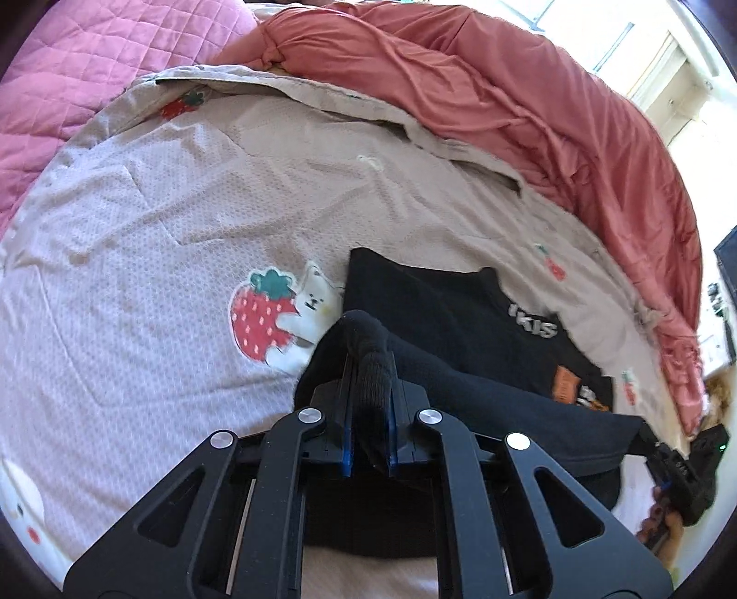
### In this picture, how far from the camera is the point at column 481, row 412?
The camera is 13.9 centimeters from the point at column 481, row 412.

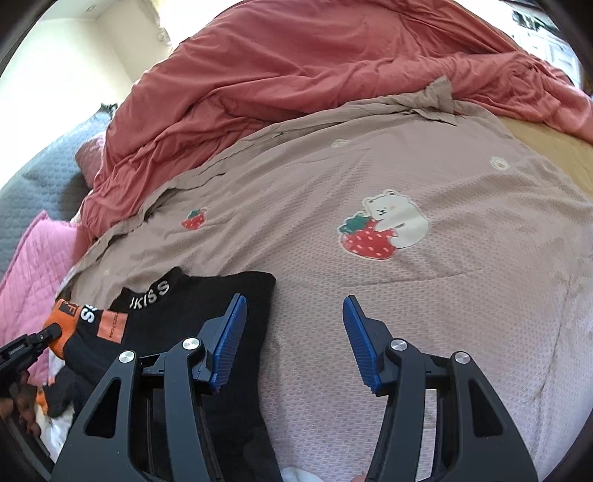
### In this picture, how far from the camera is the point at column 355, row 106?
The camera is 36.2 centimeters from the point at column 355, row 106.

